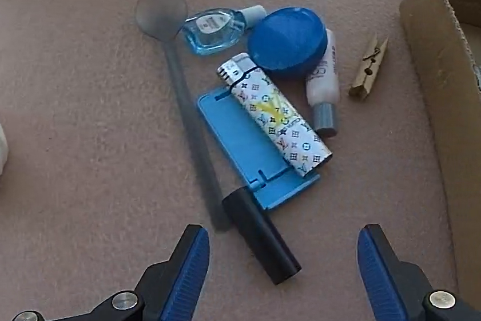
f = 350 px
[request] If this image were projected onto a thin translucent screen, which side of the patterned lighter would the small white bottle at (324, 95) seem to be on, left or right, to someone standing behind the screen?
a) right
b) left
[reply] b
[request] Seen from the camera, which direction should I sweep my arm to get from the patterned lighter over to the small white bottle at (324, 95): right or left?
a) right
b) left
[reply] a
